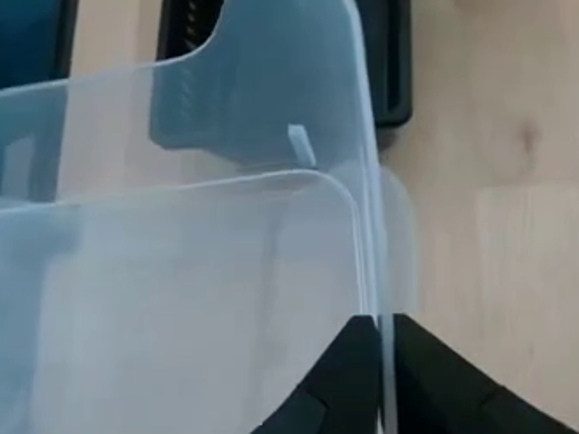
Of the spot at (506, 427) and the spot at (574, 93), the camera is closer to the spot at (506, 427).
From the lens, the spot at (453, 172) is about 0.259 metres away.
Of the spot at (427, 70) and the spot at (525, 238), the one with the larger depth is the spot at (427, 70).
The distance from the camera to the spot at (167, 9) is 0.272 metres.
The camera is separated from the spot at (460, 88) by 0.272 metres.
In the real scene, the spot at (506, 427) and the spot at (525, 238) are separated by 0.196 metres, point to point.
